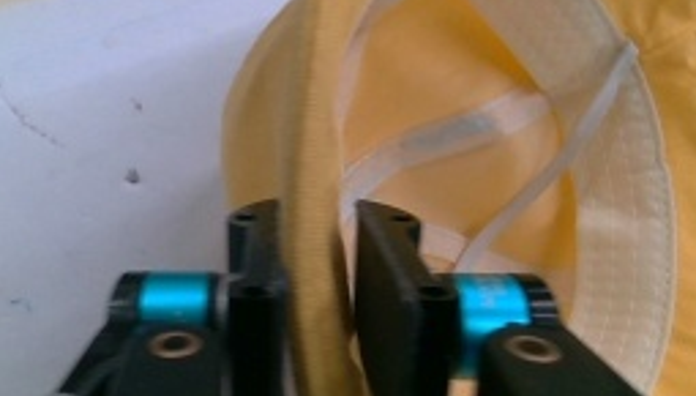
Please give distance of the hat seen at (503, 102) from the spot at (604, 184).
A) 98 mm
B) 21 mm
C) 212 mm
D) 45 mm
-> D
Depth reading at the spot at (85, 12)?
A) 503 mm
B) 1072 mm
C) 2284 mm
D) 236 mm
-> D
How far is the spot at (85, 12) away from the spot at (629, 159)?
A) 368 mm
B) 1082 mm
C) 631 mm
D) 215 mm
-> D
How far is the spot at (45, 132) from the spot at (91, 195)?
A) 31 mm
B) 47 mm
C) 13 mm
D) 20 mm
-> A
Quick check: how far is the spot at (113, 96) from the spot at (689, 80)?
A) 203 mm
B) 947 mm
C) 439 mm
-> A
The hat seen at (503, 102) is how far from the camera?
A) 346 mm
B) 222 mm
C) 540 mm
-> B
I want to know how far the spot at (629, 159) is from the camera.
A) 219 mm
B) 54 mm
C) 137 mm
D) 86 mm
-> A
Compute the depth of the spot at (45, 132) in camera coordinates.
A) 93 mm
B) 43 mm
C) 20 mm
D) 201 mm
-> D
